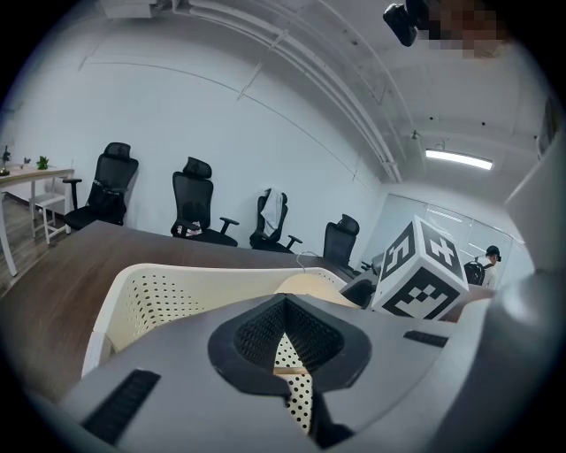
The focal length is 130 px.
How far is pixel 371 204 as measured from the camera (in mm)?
3144

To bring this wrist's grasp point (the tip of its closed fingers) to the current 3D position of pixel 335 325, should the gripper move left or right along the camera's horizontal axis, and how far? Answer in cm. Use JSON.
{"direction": "right", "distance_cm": 2.4}

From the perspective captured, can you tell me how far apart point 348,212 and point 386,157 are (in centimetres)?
143.8

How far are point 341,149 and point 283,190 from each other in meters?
1.451

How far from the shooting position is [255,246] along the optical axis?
5.100ft

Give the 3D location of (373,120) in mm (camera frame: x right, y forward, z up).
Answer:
(1904, 2042, 2286)

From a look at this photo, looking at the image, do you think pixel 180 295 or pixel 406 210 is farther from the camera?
pixel 406 210

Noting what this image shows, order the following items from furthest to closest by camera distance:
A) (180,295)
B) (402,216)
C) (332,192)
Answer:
1. (402,216)
2. (332,192)
3. (180,295)

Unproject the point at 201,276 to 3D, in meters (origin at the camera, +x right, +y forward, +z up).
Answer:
(-0.106, 0.151, -0.062)

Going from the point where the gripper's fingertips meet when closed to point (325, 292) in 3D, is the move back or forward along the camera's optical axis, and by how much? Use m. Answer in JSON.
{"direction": "forward", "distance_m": 0.098}

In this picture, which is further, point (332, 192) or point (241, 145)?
point (332, 192)

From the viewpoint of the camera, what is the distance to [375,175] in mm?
2912

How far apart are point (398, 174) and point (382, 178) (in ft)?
2.193

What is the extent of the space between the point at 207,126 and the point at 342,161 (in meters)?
2.249

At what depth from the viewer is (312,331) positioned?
74mm

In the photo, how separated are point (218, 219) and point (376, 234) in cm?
349.2

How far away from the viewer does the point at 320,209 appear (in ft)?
7.536

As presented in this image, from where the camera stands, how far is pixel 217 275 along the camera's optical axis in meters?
0.165

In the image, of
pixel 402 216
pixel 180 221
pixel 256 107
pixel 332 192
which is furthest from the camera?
pixel 402 216

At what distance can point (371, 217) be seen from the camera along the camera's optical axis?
3.184 meters

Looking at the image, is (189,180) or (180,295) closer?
(180,295)

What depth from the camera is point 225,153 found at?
1392 millimetres

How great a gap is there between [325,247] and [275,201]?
897 mm

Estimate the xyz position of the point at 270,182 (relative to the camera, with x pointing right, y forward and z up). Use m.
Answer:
(-0.180, 1.757, 0.629)

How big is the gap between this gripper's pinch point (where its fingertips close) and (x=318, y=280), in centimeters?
14.2

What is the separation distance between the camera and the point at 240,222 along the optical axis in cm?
173.6

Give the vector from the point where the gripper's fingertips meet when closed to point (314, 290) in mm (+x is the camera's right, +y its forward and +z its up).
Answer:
(45, 102, -52)
